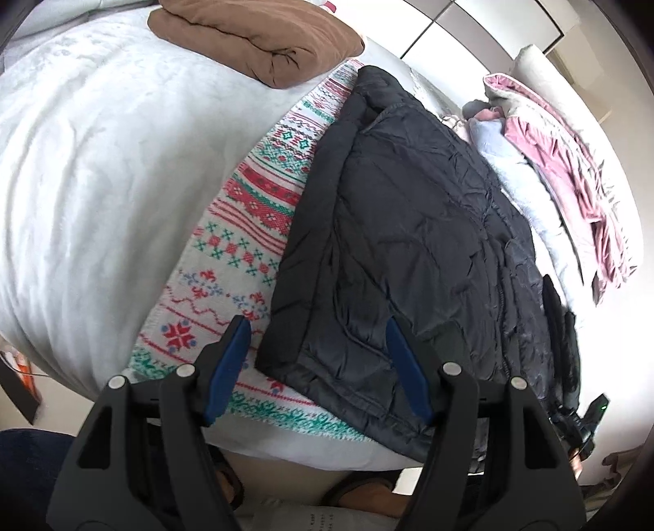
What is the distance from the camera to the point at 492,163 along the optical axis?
0.553m

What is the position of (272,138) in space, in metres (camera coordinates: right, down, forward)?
(-0.040, -0.102, 0.189)

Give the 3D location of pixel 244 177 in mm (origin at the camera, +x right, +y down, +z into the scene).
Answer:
(-51, -55, 157)

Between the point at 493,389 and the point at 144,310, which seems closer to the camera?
the point at 493,389

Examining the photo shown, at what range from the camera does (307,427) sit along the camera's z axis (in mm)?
108

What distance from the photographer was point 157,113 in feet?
0.454

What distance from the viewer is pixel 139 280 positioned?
0.099 meters

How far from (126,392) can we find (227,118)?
20.1 cm

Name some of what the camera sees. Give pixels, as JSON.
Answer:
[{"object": "dark navy quilted jacket", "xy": [413, 228]}, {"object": "white bedcover", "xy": [90, 163]}, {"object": "folded brown garment", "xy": [254, 36]}]

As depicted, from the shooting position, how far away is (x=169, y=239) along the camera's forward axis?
0.379ft

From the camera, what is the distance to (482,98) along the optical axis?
1609 millimetres

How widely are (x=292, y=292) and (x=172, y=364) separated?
0.231 ft

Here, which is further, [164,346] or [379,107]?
[379,107]

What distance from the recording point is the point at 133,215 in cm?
10.8

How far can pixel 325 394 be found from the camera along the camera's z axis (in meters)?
0.112

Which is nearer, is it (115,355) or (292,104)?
(115,355)

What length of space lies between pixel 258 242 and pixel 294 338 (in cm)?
5.9
